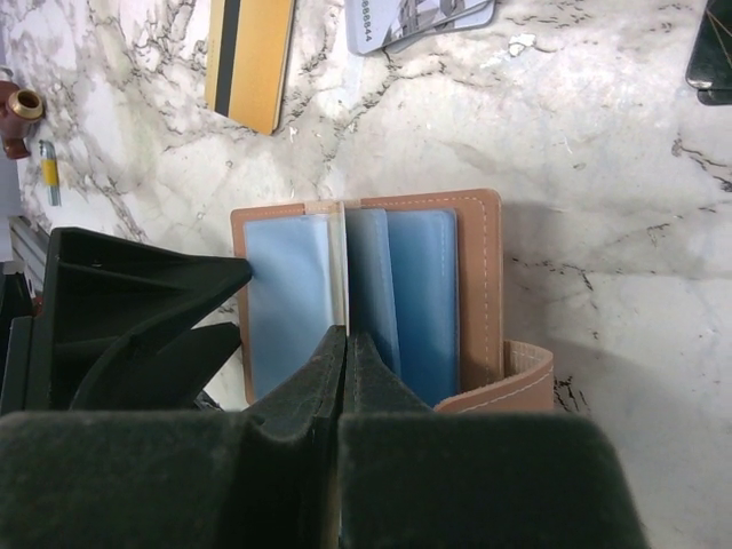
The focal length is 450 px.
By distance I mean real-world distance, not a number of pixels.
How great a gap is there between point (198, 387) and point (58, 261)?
3.26 inches

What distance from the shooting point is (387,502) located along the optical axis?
0.03 meters

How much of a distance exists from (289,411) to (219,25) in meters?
0.20

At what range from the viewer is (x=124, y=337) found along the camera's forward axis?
14.5 centimetres

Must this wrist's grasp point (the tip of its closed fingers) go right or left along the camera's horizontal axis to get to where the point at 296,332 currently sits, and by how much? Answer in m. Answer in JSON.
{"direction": "left", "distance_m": 0.025}

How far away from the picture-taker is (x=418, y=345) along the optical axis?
13.5 cm

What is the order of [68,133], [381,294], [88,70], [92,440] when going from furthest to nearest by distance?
1. [68,133]
2. [88,70]
3. [381,294]
4. [92,440]

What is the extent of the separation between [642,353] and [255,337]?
0.16 metres

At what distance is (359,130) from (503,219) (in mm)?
66

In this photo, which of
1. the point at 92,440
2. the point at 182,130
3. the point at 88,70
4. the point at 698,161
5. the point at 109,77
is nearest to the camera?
the point at 92,440

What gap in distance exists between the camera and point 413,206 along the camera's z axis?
5.29 inches

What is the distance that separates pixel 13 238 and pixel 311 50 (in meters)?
0.61

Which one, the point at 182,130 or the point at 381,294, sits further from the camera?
the point at 182,130

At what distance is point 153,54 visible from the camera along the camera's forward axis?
0.859 ft

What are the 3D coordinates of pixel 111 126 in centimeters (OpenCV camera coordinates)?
(-18.5, -10.8, 31.9)

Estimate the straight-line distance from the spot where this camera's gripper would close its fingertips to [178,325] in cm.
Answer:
7.2

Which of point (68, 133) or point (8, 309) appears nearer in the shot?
point (8, 309)

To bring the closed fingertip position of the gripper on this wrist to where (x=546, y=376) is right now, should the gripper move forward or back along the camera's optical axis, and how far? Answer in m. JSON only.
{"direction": "back", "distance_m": 0.043}

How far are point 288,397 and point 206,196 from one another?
19.1 cm

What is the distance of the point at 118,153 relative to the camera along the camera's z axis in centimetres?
31.8

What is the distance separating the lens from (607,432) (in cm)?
12.7

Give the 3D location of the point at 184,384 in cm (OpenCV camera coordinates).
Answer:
(-8.6, 5.0, 20.8)

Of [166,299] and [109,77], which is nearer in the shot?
[166,299]

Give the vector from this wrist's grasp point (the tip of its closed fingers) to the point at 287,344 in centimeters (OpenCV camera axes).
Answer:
(-3.0, 1.1, 5.1)

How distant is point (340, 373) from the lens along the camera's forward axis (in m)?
0.10

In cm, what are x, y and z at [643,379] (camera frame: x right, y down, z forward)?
(7.3, 2.7, 11.8)

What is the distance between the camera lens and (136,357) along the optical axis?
154 mm
